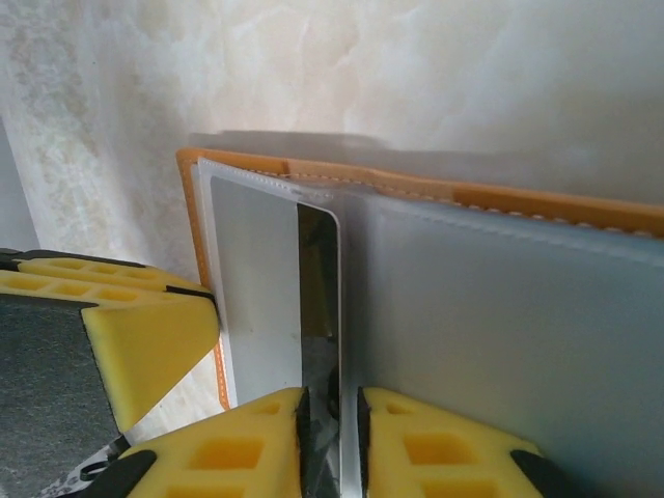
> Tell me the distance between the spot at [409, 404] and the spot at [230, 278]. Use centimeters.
Somewhere around 7.5 cm.
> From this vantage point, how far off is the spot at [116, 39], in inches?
The spot at [116, 39] sits about 6.1 in away.
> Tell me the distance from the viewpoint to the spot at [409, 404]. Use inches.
Roughly 3.1 in.
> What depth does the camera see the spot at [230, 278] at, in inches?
Roughly 5.2 in from the viewpoint.
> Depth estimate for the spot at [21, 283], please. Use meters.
Maybe 0.112 m.
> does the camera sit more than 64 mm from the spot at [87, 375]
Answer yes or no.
yes
